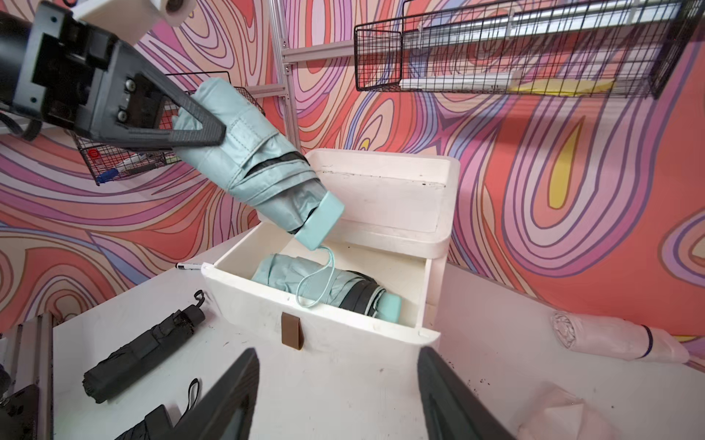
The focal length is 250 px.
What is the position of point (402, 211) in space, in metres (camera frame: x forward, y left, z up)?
(0.341, -0.086, 0.011)

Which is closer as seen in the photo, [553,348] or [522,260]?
[553,348]

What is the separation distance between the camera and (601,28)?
1.161ft

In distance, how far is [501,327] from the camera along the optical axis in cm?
46.0

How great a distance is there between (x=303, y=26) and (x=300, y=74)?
4.61 inches

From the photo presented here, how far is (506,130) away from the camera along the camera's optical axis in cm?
48.1

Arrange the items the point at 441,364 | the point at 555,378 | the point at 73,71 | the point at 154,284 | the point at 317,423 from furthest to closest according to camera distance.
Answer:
the point at 154,284 → the point at 555,378 → the point at 317,423 → the point at 73,71 → the point at 441,364

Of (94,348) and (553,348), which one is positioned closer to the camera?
(553,348)

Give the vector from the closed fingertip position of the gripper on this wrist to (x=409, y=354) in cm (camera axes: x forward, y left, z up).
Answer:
(12.1, -6.0, -6.0)

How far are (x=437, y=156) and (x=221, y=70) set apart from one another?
627mm

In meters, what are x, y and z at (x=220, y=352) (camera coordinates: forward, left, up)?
(0.449, 0.218, -0.227)

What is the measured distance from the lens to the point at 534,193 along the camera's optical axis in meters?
0.483

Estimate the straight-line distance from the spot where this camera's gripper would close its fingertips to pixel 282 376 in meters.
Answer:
0.378

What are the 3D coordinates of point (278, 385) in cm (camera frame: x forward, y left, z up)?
(39.6, 9.9, -24.9)

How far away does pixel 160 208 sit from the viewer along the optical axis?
0.671 metres

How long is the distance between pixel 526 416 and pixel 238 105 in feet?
1.670

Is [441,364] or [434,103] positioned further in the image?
[434,103]

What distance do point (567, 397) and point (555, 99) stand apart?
0.427 metres

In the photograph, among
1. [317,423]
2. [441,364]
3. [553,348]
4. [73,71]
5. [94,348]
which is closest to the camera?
[441,364]

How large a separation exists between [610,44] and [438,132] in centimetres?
27.5

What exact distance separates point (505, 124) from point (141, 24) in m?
0.558

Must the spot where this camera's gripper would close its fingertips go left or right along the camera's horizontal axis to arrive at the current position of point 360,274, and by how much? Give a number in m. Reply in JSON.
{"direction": "right", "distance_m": 0.024}

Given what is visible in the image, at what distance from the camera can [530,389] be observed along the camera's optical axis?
14.62 inches

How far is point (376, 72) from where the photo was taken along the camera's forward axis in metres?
0.621

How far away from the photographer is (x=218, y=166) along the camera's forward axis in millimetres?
210

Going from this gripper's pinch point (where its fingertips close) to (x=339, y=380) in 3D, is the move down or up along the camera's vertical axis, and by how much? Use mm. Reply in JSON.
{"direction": "down", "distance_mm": 191}

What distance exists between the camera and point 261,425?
1.154 feet
